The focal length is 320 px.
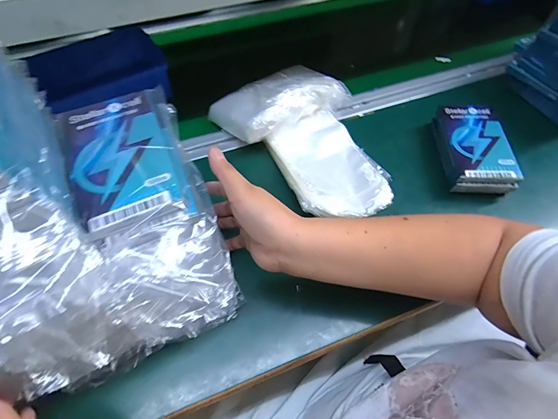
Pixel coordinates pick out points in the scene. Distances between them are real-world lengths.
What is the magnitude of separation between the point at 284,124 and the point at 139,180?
24.4 cm

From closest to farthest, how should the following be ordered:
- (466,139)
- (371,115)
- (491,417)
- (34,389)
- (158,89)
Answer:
(491,417), (34,389), (158,89), (466,139), (371,115)

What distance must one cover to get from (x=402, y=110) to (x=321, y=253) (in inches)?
14.05

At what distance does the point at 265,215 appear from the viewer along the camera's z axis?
0.891ft

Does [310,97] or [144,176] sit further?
[310,97]

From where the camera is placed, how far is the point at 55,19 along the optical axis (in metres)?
0.306

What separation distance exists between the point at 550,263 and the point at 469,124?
0.278m

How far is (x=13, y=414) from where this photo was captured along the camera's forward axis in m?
0.216

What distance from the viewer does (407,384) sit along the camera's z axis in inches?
12.25

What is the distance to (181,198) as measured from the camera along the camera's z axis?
24.8 centimetres

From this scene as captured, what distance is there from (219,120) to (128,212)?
27.0 cm

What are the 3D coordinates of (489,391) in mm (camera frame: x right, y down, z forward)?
(135, 118, 205)

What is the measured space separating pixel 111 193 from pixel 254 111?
0.790ft

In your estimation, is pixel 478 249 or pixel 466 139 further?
pixel 466 139

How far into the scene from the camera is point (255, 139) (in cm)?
43.0

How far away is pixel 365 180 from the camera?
0.420 metres

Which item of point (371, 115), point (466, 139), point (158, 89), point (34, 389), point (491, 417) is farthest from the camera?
point (371, 115)

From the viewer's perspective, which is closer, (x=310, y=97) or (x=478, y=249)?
(x=478, y=249)

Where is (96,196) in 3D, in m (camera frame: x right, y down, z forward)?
(-0.138, -0.010, 0.241)

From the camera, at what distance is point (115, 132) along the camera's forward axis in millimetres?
269

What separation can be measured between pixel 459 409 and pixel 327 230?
15.4cm

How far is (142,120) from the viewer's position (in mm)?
277

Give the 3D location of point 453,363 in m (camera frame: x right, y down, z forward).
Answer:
(0.166, 0.146, 0.301)
